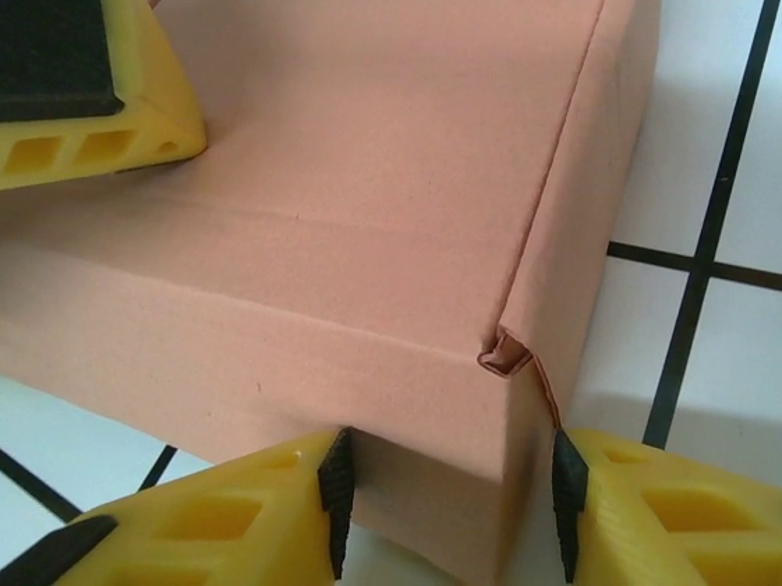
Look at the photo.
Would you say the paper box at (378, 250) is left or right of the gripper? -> It's left for the paper box at (378, 250).
